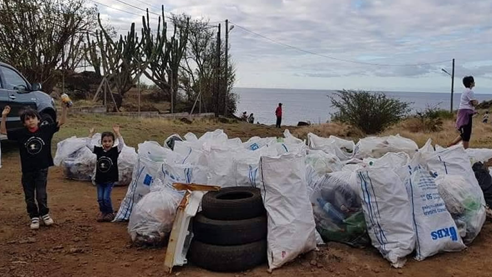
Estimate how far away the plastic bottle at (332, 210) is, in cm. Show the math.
Opposite edges: (317, 198), (342, 222)
Physical size ≈ 32.4 cm
Size in pixels = √((342 - 317)² + (222 - 198)²) = 35 px
Focal length ≈ 450 px
Depth = focal length × physical size / size in pixels = 450 × 32.4 / 35 = 416.6 cm
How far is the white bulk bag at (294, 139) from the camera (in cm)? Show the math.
Opposite edges: (284, 129), (304, 144)
Physical size ≈ 33.4 cm
Size in pixels = √((304 - 284)² + (144 - 129)²) = 25 px
Depth = focal length × physical size / size in pixels = 450 × 33.4 / 25 = 601.2 cm
